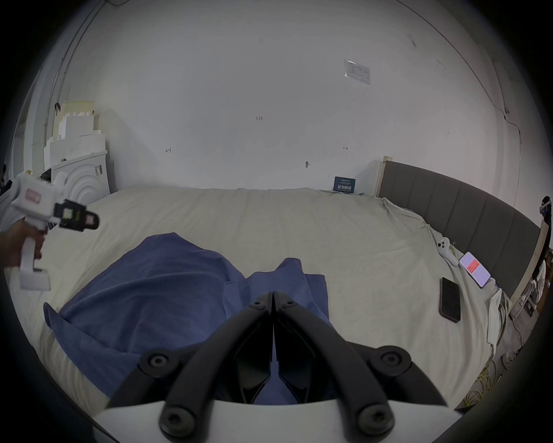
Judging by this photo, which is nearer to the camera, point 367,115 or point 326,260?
point 326,260

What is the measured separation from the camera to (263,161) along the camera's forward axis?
3.326ft

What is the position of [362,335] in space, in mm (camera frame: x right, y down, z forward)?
(147, 195, 213)

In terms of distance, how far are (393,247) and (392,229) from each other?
0.154m

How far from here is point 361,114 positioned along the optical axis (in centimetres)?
90.7

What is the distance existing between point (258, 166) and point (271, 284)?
0.881m

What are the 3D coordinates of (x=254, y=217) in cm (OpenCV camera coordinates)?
(-8.0, -1.5, 58.8)

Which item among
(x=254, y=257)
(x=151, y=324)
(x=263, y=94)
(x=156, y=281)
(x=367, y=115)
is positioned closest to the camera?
(x=151, y=324)

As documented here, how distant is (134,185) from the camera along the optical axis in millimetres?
937

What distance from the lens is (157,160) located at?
0.926m

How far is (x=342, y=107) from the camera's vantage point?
885 mm

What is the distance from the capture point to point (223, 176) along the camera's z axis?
1.029 m

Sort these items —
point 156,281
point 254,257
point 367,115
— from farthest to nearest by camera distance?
1. point 367,115
2. point 254,257
3. point 156,281

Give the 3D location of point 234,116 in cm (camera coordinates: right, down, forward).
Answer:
(-26.7, -66.4, 87.8)

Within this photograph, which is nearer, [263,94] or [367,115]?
[263,94]

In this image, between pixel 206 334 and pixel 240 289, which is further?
pixel 240 289

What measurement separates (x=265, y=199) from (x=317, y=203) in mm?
257

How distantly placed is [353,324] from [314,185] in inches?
38.86

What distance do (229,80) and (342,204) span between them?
104.0 centimetres

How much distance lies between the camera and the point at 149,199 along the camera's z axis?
2.290 feet

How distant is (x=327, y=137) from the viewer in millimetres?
975

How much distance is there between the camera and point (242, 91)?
31.85 inches

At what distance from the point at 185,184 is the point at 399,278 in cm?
125.2
